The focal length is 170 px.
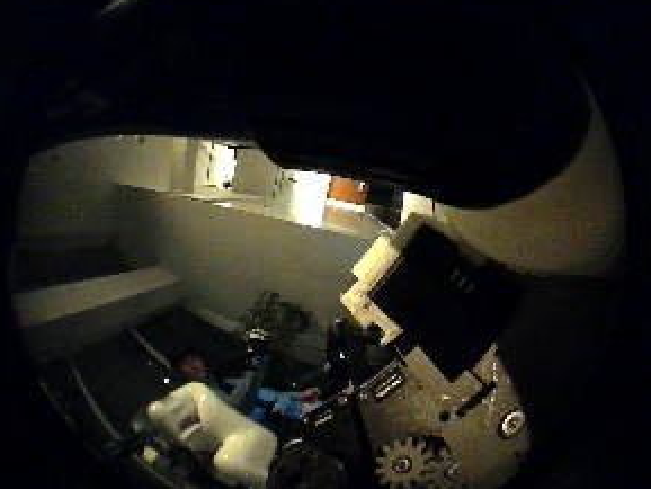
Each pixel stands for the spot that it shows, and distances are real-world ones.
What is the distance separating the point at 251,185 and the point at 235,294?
216.4 centimetres

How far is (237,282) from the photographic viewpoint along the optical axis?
211.5 centimetres

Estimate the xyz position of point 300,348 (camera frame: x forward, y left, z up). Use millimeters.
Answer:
(2260, 348, -1524)

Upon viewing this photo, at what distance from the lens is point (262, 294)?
6.883 ft

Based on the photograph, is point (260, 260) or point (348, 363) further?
point (260, 260)

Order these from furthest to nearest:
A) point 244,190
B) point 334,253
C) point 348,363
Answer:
point 244,190, point 334,253, point 348,363

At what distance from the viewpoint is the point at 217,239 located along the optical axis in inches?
78.40

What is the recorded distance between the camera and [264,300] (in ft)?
6.869

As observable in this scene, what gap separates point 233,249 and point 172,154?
189.8 cm

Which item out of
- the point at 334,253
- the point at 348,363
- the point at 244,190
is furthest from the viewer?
the point at 244,190

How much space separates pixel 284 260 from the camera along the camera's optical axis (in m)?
1.941

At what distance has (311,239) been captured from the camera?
1.850m

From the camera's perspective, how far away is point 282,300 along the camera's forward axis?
6.846ft

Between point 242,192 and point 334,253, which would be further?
point 242,192

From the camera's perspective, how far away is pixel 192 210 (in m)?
1.936

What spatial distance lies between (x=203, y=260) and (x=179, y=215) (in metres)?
0.796

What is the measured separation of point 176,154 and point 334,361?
3189 mm

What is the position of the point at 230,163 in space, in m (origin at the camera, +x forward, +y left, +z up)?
(3.482, 2.279, 1.951)

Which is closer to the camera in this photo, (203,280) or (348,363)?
(348,363)

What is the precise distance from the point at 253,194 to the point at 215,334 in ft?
8.705

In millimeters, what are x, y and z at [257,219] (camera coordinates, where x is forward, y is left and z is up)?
(1865, 780, 283)

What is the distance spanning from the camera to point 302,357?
90.62 inches

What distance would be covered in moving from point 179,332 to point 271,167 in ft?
10.761
